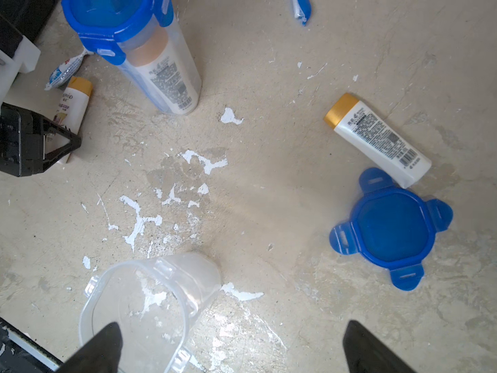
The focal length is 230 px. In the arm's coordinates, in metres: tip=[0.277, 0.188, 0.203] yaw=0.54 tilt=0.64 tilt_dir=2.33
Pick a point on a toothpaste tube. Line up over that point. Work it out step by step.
Toothpaste tube: pixel (67, 69)
Spot straight below the gripper: (256, 274)
Offset right in the picture: about -0.278 m
Offset up in the picture: about 0.272 m
Picture right, in the arm's axes = (cos(yaw), sin(yaw)) = (cos(0.54), sin(0.54)) = (0.858, 0.514)
Picture up, in the arm's axes = (-sin(yaw), cos(yaw)) = (-0.514, 0.858)
Move = offset right * picture right + offset up * picture up = -0.278 * (0.858, 0.514) + 0.272 * (-0.514, 0.858) = (-0.378, 0.090) m
Goal = tip + move = (0.277, 0.188) + (-0.378, 0.090) = (-0.101, 0.278) m
Length of the move = sqrt((-0.378)^2 + 0.090^2) = 0.389 m
Lined up already (within 0.02 m)? 0.389 >= 0.02, so no
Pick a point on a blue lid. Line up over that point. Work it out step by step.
Blue lid: pixel (393, 225)
Spot straight below the gripper: (256, 274)
Offset right in the picture: about 0.153 m
Offset up in the picture: about 0.055 m
Picture right, in the arm's axes = (cos(yaw), sin(yaw)) = (cos(0.54), sin(0.54)) = (0.858, 0.514)
Picture up, in the arm's axes = (-sin(yaw), cos(yaw)) = (-0.514, 0.858)
Move = offset right * picture right + offset up * picture up = 0.153 * (0.858, 0.514) + 0.055 * (-0.514, 0.858) = (0.103, 0.126) m
Goal = tip + move = (0.277, 0.188) + (0.103, 0.126) = (0.380, 0.314) m
Length of the move = sqrt(0.103^2 + 0.126^2) = 0.163 m
Lined up already (within 0.02 m)? 0.163 >= 0.02, so no
